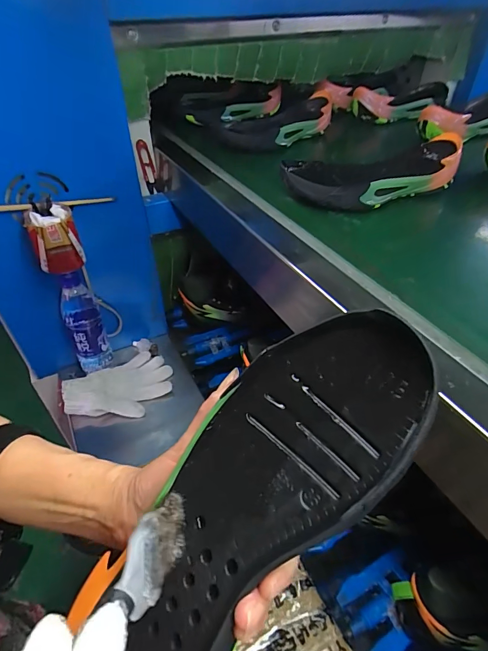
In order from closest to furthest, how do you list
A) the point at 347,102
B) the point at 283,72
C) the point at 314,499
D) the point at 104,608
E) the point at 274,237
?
1. the point at 104,608
2. the point at 314,499
3. the point at 274,237
4. the point at 283,72
5. the point at 347,102

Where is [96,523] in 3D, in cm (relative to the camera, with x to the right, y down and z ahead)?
(-10.0, 13.4, 25.6)

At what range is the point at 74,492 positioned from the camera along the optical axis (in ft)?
0.85

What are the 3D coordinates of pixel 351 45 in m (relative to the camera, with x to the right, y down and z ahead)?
(0.195, -0.504, 0.680)

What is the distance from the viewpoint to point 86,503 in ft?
0.84

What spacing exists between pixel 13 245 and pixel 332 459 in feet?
1.91

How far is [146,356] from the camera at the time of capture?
0.78 m

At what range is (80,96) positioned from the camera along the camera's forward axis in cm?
63.6

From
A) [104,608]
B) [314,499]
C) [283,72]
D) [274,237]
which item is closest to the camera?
[104,608]

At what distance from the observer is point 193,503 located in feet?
0.74

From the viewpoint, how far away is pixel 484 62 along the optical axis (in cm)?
80.6

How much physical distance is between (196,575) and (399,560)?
457mm

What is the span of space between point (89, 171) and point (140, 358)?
0.40 metres

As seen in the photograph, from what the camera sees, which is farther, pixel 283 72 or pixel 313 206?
pixel 283 72

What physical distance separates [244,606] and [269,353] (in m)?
0.13

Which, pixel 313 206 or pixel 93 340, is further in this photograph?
pixel 93 340

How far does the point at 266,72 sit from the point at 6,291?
23.13 inches

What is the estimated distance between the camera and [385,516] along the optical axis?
52.2 cm

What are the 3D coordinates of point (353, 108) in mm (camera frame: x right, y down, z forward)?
(213, -421, 732)

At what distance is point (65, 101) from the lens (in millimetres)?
648

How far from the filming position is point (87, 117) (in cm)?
67.2

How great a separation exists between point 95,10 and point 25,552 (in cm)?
63.0

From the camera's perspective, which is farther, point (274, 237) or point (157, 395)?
point (157, 395)
